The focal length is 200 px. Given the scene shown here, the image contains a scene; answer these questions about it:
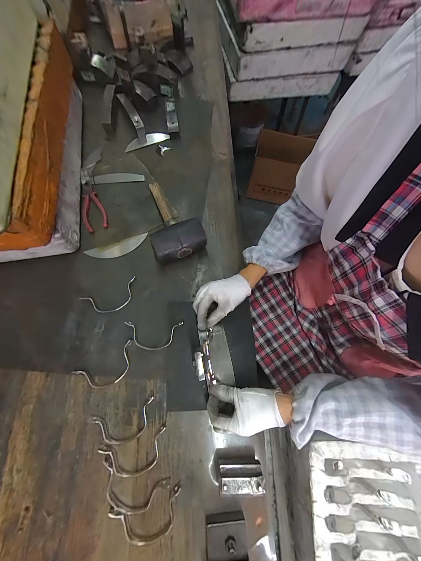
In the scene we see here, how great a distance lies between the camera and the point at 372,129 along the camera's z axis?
0.688ft

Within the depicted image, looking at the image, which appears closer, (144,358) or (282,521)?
(144,358)

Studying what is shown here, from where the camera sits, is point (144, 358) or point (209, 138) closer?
point (144, 358)

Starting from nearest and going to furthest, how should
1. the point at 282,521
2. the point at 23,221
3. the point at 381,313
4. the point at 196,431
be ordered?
the point at 381,313, the point at 23,221, the point at 196,431, the point at 282,521

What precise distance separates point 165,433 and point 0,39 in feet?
2.373

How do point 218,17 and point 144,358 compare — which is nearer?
point 144,358

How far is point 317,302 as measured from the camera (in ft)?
1.346

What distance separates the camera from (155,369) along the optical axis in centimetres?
39.5

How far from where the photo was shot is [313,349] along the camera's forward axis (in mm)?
444

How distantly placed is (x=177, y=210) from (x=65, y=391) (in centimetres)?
46.0

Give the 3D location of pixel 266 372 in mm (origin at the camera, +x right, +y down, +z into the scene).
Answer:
(132, 218, 461)

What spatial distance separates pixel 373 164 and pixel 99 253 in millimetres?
510

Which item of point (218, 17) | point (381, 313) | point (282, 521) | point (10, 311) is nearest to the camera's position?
point (381, 313)

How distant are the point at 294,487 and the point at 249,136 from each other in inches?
69.33

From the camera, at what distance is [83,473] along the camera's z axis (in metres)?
0.342

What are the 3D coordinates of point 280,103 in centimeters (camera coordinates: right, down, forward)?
(48.3, -122.9, 135.6)

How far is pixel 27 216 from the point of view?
313mm

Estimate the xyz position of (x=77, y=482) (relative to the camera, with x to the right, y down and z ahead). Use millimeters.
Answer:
(-231, 349, 338)

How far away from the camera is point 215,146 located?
61.6 cm

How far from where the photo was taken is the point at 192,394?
381 mm

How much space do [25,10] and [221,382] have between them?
79.6 centimetres

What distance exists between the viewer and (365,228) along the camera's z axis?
23.6 cm

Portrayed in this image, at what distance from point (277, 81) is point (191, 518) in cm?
149.0
